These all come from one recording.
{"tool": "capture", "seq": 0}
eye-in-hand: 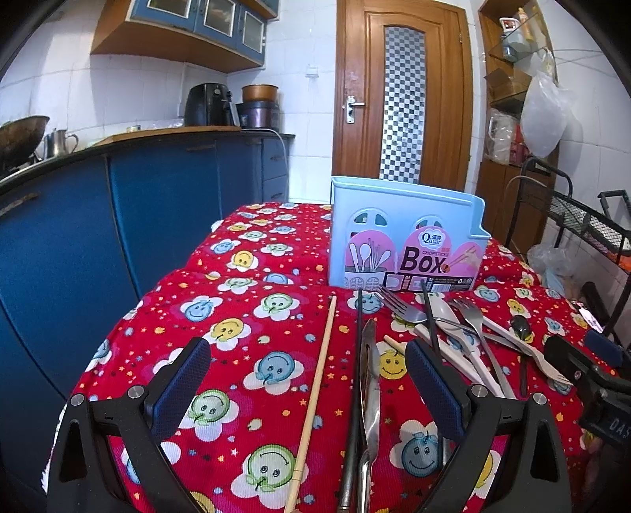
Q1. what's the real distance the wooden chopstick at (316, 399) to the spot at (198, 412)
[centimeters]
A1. 7.6 centimetres

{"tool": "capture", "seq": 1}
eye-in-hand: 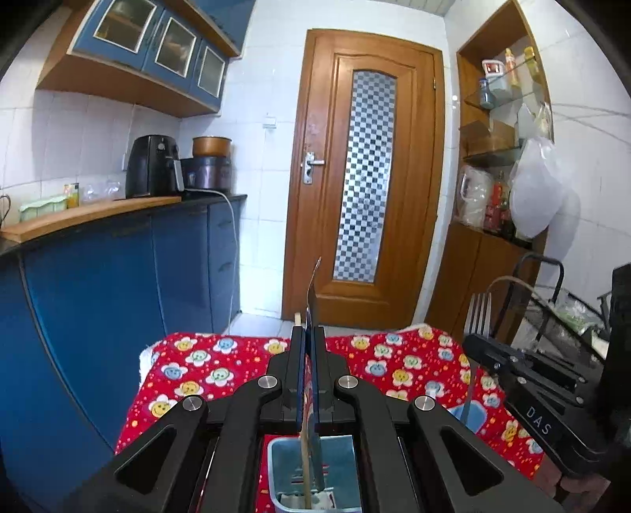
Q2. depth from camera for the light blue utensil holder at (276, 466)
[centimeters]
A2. 12.5 centimetres

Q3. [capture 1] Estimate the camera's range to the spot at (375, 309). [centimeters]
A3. 149.0 centimetres

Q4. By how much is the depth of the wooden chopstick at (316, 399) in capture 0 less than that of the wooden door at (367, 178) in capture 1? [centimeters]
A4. 112.5 centimetres

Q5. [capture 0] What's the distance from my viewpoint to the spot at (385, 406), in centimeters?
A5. 13.4 centimetres

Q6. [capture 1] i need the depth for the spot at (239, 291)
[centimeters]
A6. 157.6 centimetres

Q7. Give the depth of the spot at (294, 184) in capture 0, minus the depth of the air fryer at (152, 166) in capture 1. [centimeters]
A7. 80.2 centimetres

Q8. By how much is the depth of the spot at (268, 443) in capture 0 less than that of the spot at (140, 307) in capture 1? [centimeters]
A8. 52.2 centimetres

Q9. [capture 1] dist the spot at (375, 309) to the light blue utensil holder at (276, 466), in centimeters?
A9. 143.6 centimetres

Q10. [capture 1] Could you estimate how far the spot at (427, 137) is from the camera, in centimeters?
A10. 113.6 centimetres

